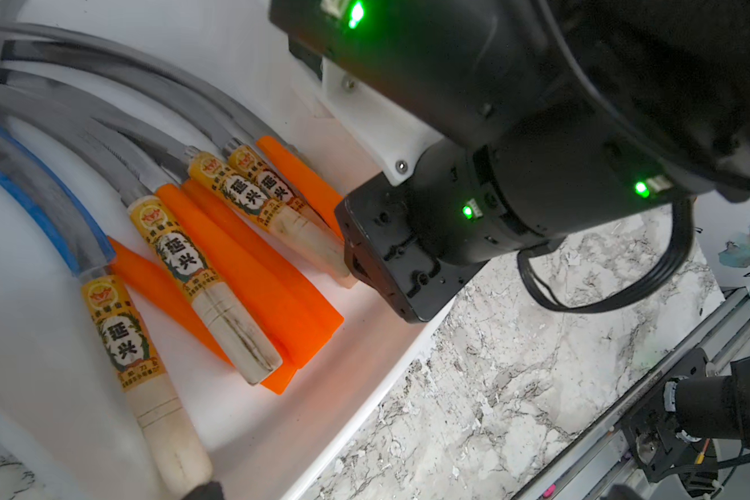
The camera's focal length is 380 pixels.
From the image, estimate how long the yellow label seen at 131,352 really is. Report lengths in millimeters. 63 millimeters
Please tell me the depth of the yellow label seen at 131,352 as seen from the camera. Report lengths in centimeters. 21.8 centimeters
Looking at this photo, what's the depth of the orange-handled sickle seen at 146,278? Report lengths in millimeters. 242 millimeters
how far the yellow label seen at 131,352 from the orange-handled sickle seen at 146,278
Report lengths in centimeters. 4.7 centimeters
